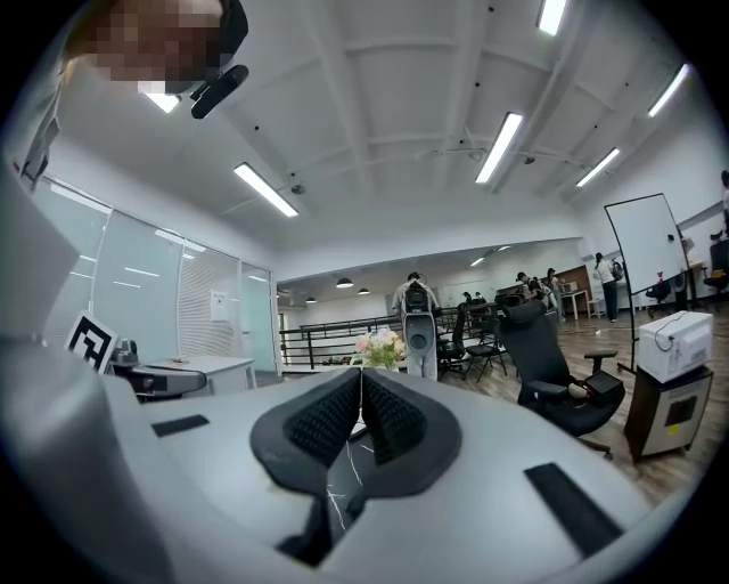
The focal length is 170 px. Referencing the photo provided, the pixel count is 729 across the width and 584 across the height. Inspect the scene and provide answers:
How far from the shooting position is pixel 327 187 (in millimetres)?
3187

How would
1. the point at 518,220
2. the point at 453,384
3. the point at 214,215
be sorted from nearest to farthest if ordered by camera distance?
the point at 453,384
the point at 214,215
the point at 518,220

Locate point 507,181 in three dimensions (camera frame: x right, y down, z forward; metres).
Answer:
(3.101, -2.235, 2.719)

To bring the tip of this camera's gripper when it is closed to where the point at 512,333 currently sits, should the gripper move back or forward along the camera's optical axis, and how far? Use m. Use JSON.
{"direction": "forward", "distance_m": 0.860}

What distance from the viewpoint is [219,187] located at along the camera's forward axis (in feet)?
7.192

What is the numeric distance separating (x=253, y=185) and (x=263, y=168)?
73.7cm

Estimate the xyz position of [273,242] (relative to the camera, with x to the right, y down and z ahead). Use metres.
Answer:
(-2.256, -1.073, 3.935)

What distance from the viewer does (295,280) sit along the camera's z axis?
378.4 cm

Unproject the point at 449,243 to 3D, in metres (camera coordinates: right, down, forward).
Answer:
(1.724, -0.844, 3.203)

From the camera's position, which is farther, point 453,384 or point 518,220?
point 518,220

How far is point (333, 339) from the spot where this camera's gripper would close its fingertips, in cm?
390.9

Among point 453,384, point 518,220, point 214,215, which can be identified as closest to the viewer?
point 453,384

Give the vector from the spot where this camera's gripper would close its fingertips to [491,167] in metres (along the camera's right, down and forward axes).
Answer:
(1.776, -1.693, 1.661)

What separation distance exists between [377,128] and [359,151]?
46.4 centimetres

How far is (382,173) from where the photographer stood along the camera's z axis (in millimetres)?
3000

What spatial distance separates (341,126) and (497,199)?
11.827ft

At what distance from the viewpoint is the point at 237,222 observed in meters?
2.880

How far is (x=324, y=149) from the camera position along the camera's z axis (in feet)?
7.686

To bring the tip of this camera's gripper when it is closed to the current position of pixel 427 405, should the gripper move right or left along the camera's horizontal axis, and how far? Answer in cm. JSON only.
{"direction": "right", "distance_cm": 3.2}

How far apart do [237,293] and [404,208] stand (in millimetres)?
3737

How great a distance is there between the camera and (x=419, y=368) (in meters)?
1.775

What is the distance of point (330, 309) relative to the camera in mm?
4462

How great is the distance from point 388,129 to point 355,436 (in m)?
3.388

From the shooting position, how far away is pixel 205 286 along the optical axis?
2058mm

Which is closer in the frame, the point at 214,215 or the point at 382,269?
the point at 214,215

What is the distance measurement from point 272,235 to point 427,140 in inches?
153.93
